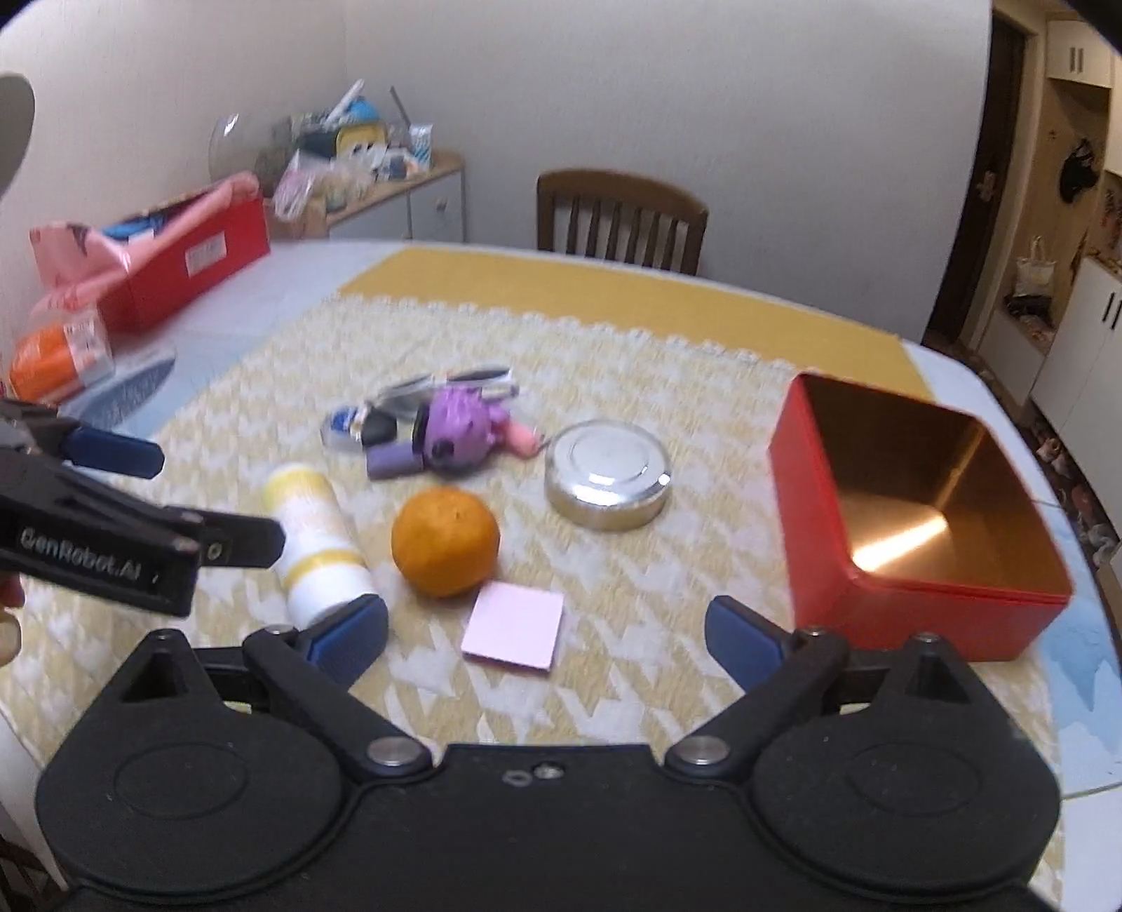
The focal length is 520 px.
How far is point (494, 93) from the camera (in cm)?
99.9
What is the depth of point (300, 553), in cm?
21.5
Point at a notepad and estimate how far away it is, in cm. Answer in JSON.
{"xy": [514, 625], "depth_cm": 23.3}
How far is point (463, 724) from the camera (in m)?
0.205
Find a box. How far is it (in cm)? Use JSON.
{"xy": [912, 513], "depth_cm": 31.6}
